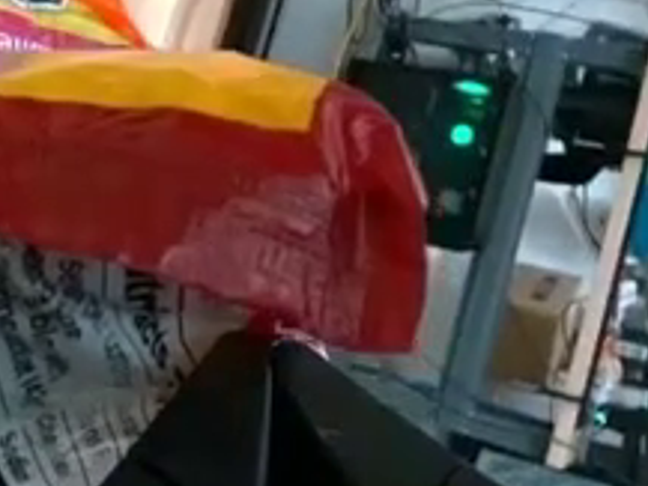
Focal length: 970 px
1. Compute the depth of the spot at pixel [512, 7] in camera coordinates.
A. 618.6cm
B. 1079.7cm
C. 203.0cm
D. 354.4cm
D. 354.4cm
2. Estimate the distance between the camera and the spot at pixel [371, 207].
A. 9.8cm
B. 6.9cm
A. 9.8cm
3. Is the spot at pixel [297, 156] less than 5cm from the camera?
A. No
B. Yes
A. No
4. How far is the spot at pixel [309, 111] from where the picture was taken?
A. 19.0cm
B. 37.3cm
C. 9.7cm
C. 9.7cm
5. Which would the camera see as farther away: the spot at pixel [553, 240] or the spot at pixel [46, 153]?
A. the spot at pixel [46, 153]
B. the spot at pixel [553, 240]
B. the spot at pixel [553, 240]
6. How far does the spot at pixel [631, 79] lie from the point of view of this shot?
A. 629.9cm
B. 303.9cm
B. 303.9cm
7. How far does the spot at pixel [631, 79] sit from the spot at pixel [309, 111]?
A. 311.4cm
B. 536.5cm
A. 311.4cm
